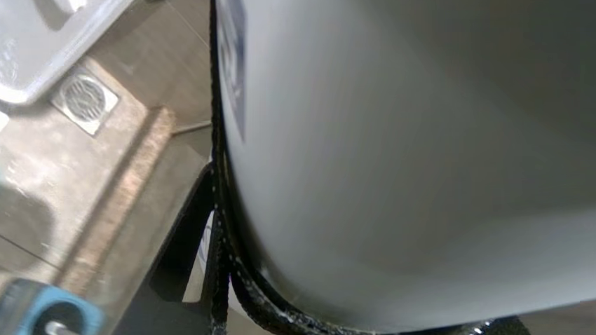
[request] Which has the larger depth value, the spot at (x=102, y=139) or the spot at (x=9, y=233)?
[reply] spot at (x=102, y=139)
[request] From where this photo was taken, how far away is the spot at (x=27, y=220)? In inches, please. No need to be exact. Digits only.
[reply] 29
[request] Compute the depth of the spot at (x=177, y=158) in camera coordinates. In inches, please. No need to be exact. Digits only.
[reply] 36
[request] Is the gap between the camera and the spot at (x=151, y=203) smaller than 15 inches? True or false?
[reply] False
[request] Straight-line distance, the spot at (x=9, y=233) to the spot at (x=177, y=158)? In inches, please. No need to be exact. Digits only.
[reply] 13
[request] Estimate, in the real 3D scene, the distance from the spot at (x=27, y=220) to the spot at (x=153, y=55). In inches, please. No need to be exact. Digits only.
[reply] 14
